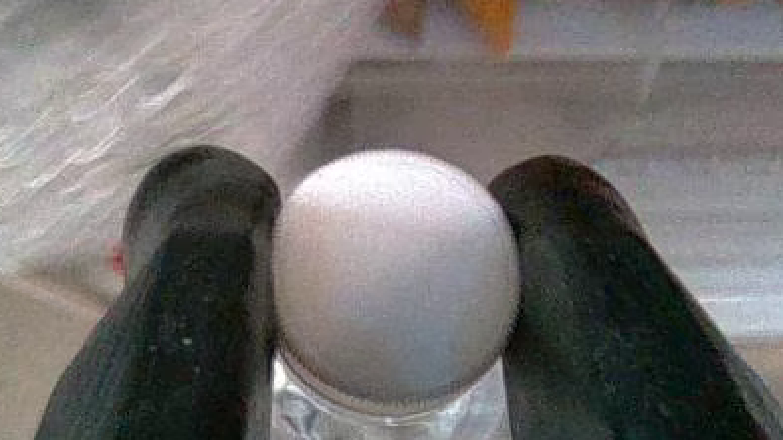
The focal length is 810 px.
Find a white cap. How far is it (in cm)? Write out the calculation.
Location: (395, 252)
Edges: (396, 151), (396, 413)
Apparent size = 413 - 151 = 262 px
True size ≈ 2.9 cm
Depth = focal length * true size / apparent size = 810 * 2.9 / 262 = 9.0 cm
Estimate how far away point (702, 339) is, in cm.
6.4
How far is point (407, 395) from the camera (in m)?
0.081
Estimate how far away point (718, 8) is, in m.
0.432
